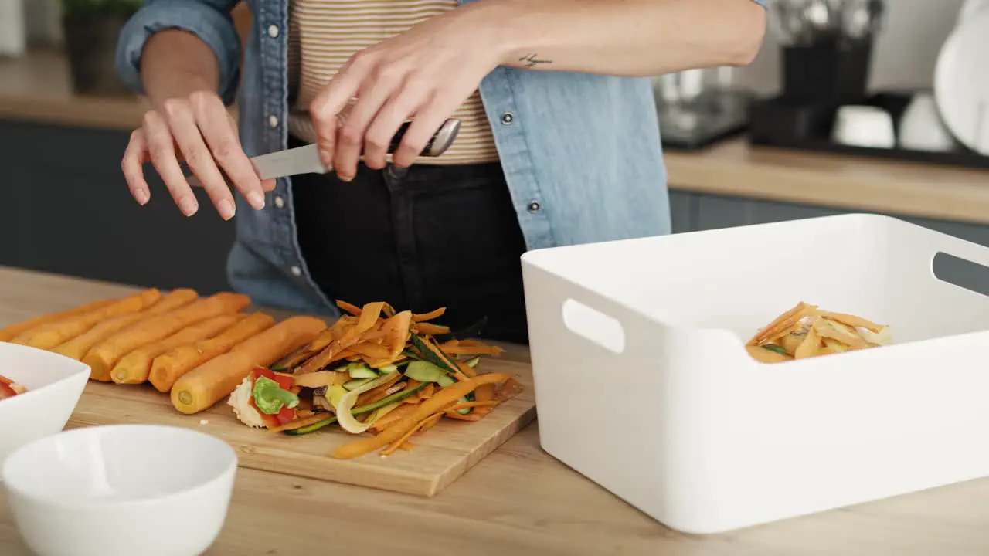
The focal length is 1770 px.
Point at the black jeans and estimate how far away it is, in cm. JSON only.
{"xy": [419, 242], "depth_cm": 182.1}
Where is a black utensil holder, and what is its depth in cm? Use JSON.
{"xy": [827, 71], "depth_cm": 264.0}
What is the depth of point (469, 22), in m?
1.518
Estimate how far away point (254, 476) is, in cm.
140.8
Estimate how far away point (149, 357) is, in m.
1.548
